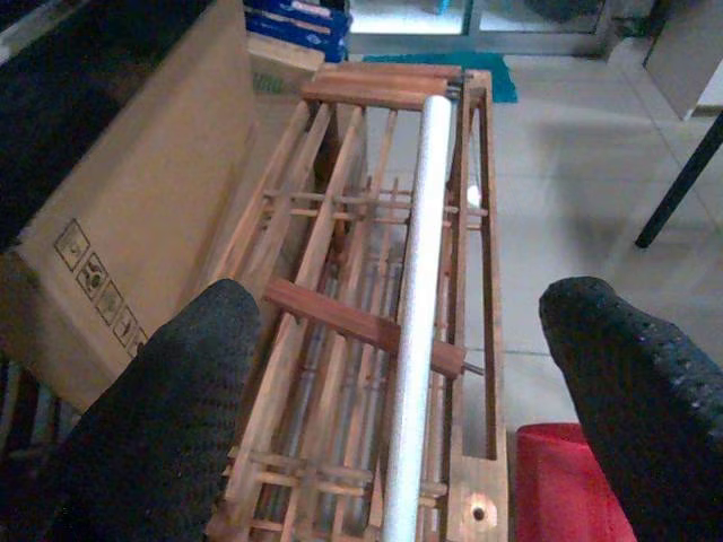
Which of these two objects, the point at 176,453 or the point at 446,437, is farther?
the point at 446,437

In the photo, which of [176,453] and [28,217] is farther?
[28,217]

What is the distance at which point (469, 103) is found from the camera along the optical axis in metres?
0.596

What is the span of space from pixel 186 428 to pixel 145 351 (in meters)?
0.015

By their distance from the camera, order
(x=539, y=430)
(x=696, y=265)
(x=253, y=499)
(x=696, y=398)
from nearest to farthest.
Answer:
(x=696, y=398)
(x=253, y=499)
(x=539, y=430)
(x=696, y=265)

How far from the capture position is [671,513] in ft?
0.200

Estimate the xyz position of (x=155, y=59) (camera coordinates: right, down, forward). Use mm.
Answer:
(-148, -148, 328)

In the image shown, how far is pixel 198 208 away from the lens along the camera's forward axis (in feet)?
1.501

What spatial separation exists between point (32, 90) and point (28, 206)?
0.054m

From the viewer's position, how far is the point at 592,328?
0.082 metres

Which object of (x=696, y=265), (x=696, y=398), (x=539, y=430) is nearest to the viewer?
(x=696, y=398)

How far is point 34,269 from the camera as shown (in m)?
0.247

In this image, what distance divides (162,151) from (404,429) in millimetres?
287

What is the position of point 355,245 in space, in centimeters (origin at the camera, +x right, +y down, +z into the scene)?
(-0.9, -2.2, 43.7)

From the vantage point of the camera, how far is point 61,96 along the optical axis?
0.239 meters

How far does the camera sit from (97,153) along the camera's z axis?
0.294m

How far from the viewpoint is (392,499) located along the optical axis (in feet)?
0.889

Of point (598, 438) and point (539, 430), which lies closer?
point (598, 438)

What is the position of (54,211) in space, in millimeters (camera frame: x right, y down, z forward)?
(-173, -32, 259)

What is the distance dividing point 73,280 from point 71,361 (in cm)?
5.1

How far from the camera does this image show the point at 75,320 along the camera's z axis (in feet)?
0.920

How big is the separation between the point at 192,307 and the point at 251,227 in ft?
1.249

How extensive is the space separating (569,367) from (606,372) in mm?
13
